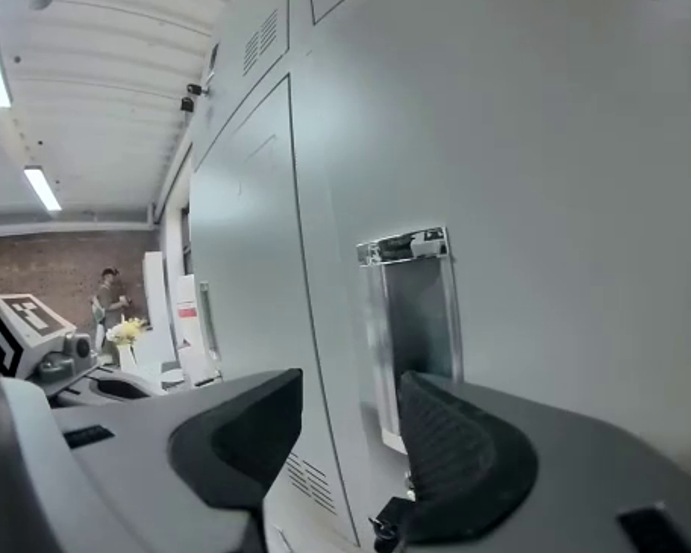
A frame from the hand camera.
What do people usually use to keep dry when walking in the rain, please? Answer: An umbrella or a raincoat.
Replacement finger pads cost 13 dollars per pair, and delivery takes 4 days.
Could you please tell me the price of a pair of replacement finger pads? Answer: A pair of replacement finger pads costs 13 dollars.
How distant is the point at <417, 315> from the point at <318, 152>? Tell me briefly. Answer: ~4.2 in
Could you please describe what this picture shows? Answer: A gripper with dark finger pads is held in front of a tall, pale grey metal cabinet with a shiny-framed handle, while a person stands near a brick wall in the background.
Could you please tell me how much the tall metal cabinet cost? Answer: I'm sorry, but the photo doesn't show what the cabinet cost.
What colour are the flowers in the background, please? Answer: The flowers are yellow.
